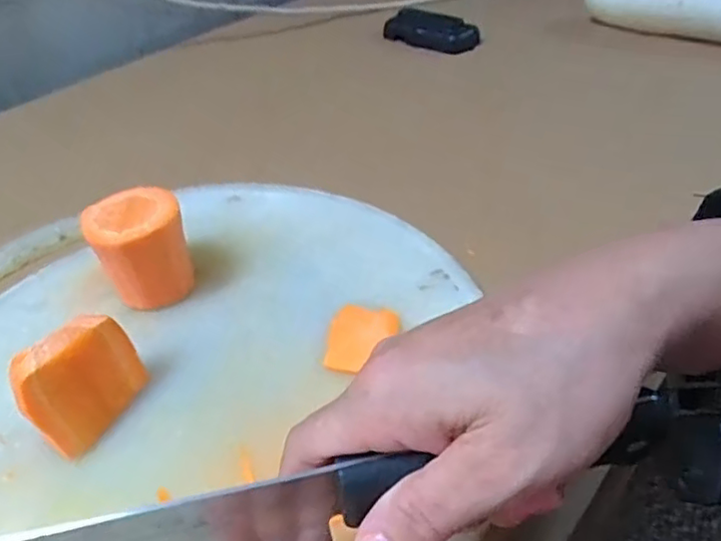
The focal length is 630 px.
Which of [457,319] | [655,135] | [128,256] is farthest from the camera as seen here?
[655,135]

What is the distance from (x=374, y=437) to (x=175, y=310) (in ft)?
0.70

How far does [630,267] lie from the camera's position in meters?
0.18

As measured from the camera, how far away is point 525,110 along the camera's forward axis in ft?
2.36

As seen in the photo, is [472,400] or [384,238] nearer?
[472,400]

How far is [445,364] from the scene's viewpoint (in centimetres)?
17.1

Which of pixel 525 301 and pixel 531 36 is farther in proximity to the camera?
pixel 531 36

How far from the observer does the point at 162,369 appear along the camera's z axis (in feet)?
1.07

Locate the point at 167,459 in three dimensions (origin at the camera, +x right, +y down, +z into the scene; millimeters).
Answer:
(-88, 86, 286)

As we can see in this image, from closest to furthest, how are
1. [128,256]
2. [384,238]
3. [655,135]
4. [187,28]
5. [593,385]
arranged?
[593,385] → [128,256] → [384,238] → [655,135] → [187,28]

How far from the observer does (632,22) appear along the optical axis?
67.1cm

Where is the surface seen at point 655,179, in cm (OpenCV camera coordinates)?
(34.5, -10.6, 73.2)

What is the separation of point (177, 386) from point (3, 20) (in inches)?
21.28

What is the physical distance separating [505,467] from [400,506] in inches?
1.32

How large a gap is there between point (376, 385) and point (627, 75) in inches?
23.50

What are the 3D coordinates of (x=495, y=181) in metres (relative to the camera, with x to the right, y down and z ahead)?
(0.176, -0.116, 0.820)

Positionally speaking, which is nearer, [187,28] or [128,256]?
[128,256]

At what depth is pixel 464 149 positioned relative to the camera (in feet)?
2.59

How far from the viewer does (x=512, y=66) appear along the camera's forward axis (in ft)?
2.25

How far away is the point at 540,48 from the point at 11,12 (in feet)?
1.86

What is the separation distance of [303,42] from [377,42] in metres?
0.09

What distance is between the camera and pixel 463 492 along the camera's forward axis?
168 millimetres

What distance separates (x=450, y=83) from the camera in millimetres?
707
